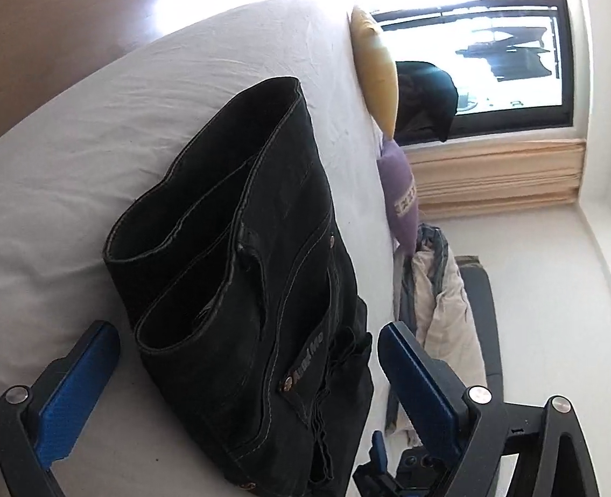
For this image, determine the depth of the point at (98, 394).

9 centimetres.

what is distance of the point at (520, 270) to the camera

253 centimetres.

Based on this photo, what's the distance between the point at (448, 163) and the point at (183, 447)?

292 centimetres.

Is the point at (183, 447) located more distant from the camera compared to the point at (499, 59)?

No.

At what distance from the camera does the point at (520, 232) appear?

273 centimetres.

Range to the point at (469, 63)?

255 centimetres.

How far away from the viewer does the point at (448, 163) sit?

262 centimetres.

